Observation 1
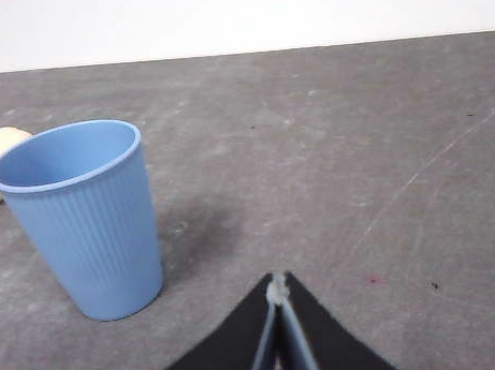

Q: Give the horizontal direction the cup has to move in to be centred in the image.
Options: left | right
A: right
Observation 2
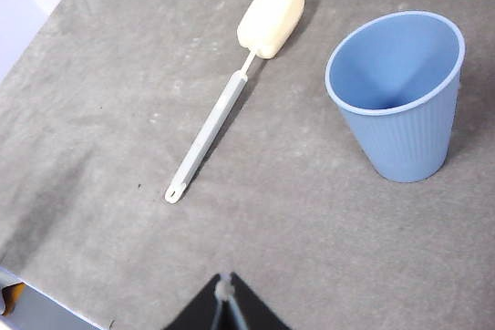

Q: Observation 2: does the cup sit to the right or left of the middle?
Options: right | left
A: right
